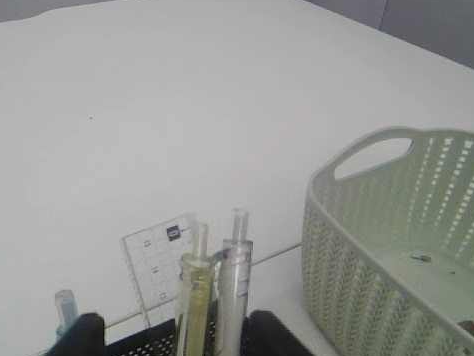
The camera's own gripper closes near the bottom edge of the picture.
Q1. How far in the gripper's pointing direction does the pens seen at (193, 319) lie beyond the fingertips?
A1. approximately 0.036 meters

